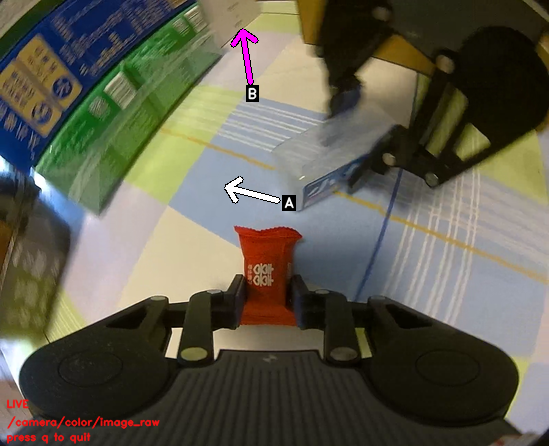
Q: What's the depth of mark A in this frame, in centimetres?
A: 20.8 centimetres.
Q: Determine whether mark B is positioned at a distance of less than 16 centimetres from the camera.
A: No.
